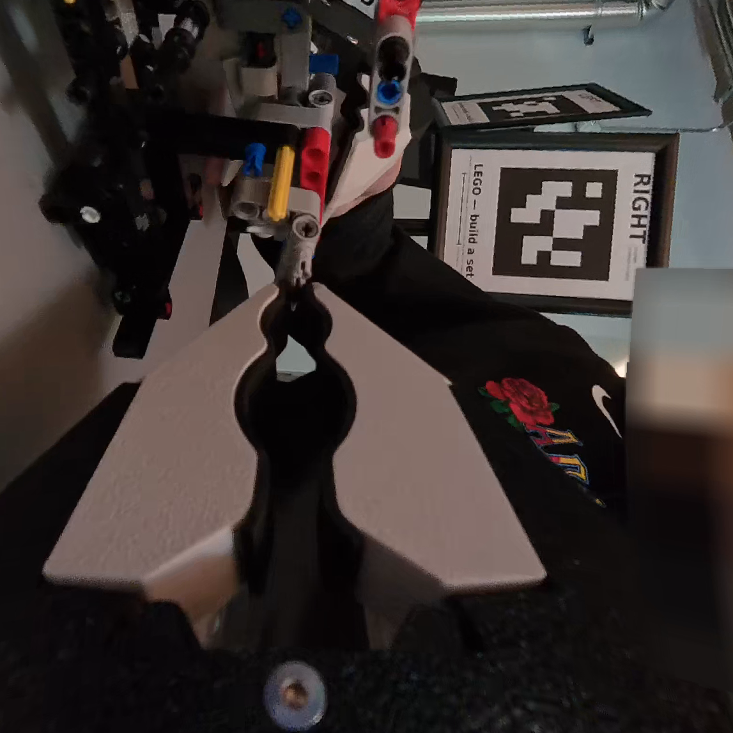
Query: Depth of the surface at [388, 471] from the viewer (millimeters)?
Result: 81
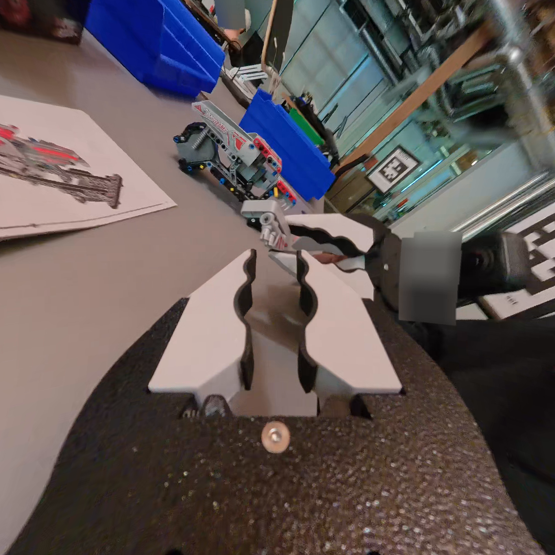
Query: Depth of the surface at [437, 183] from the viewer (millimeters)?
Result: 4444
